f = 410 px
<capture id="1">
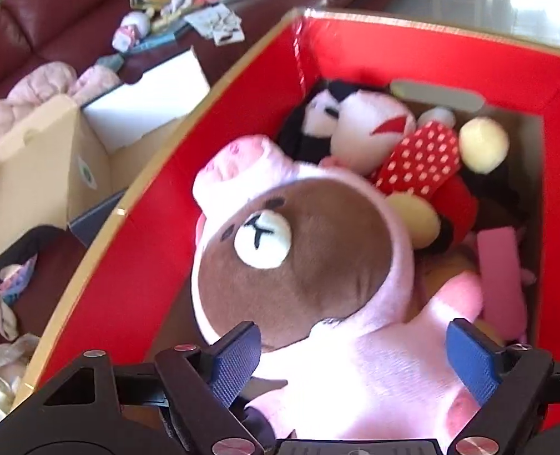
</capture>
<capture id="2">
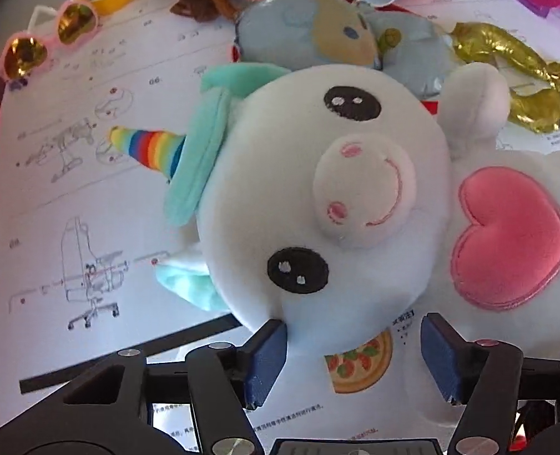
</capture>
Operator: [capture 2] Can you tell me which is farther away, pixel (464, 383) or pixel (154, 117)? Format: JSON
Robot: {"answer": "pixel (154, 117)"}
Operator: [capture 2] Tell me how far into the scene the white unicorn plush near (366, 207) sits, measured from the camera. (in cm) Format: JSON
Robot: {"answer_cm": 14.0}
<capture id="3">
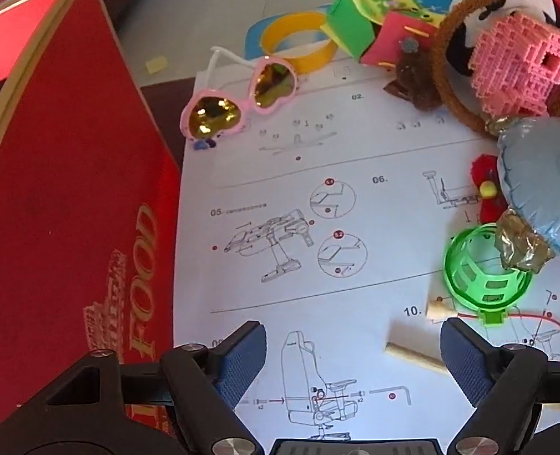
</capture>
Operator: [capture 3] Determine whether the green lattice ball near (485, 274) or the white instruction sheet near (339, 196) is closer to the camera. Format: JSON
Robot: {"answer": "green lattice ball"}
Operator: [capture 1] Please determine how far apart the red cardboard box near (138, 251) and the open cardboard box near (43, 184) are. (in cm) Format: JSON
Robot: {"answer_cm": 41.0}
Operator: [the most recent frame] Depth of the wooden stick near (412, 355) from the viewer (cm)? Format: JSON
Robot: {"answer_cm": 24.4}
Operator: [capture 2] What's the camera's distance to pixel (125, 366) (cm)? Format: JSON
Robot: {"answer_cm": 8.9}
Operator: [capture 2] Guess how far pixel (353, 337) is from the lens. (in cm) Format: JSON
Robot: {"answer_cm": 15.7}
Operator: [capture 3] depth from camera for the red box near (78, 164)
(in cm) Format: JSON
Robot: {"answer_cm": 22.1}
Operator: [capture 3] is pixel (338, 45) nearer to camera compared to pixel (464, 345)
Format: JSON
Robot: {"answer": false}
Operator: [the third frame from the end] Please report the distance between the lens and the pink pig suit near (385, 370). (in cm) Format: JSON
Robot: {"answer_cm": 18.7}
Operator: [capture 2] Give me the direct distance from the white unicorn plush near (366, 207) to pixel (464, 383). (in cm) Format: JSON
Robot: {"answer_cm": 7.0}
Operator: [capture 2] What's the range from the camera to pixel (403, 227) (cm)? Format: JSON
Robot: {"answer_cm": 14.5}
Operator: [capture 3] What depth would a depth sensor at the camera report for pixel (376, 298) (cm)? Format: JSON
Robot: {"answer_cm": 27.2}
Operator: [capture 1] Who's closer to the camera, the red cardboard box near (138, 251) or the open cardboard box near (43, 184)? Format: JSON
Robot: {"answer": "red cardboard box"}
